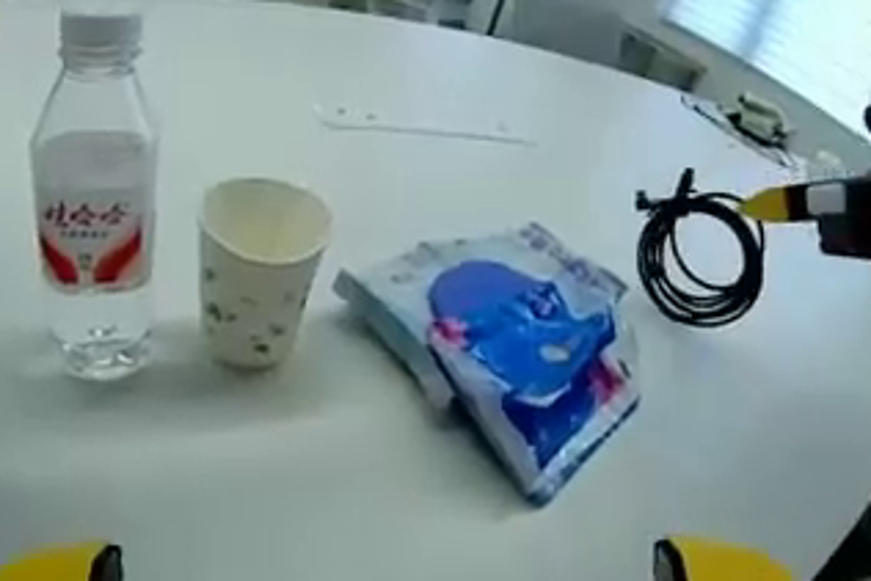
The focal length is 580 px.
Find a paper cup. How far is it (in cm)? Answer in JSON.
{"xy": [265, 229], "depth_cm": 28.9}
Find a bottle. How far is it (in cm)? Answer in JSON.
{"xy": [92, 150], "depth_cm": 18.9}
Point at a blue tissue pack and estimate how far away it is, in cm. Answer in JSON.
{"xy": [511, 329], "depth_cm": 34.7}
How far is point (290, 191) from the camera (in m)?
0.29
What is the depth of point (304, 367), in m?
0.31
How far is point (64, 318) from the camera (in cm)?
23.3
